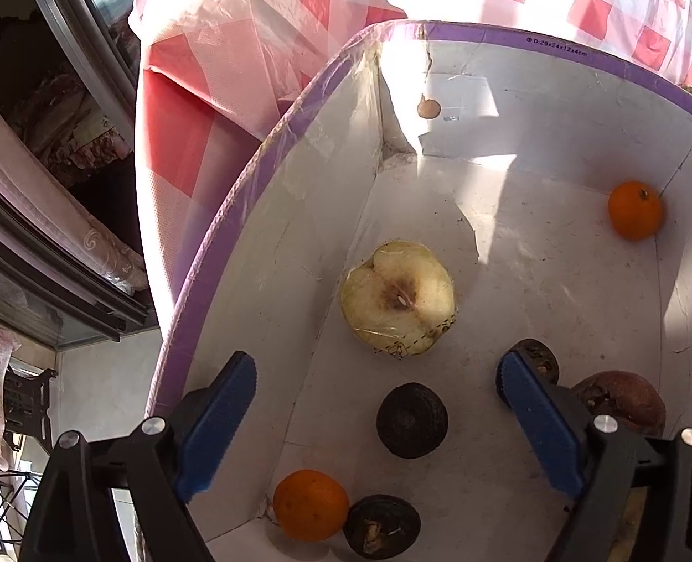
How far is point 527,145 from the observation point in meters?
0.215

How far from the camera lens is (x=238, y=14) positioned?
116mm

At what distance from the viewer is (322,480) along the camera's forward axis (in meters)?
0.157

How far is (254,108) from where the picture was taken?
0.456 feet

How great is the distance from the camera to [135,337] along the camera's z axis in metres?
1.100

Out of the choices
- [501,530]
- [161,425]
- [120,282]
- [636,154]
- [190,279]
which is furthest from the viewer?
[120,282]

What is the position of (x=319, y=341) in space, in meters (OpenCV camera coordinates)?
(-0.017, 0.038, 0.215)

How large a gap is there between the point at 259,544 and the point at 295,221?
0.182m

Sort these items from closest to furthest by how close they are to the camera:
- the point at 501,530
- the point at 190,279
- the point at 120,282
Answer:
the point at 190,279, the point at 501,530, the point at 120,282

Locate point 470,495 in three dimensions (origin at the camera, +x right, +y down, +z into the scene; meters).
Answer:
(0.067, 0.125, 0.158)

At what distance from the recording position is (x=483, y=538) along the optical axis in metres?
0.145

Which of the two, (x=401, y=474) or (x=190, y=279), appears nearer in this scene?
(x=190, y=279)

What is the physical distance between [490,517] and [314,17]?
1.183 feet

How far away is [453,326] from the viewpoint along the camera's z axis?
202 mm

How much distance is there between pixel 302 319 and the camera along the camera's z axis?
0.193 metres

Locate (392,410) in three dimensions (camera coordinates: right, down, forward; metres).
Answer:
(0.023, 0.068, 0.169)

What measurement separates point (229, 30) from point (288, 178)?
7.7 centimetres

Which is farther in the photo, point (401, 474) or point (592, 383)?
point (401, 474)

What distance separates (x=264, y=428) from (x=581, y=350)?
0.196 meters

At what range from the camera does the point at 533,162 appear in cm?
22.4

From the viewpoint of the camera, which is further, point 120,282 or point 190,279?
point 120,282

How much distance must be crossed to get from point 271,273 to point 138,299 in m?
1.243

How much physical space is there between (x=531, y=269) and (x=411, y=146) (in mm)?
133
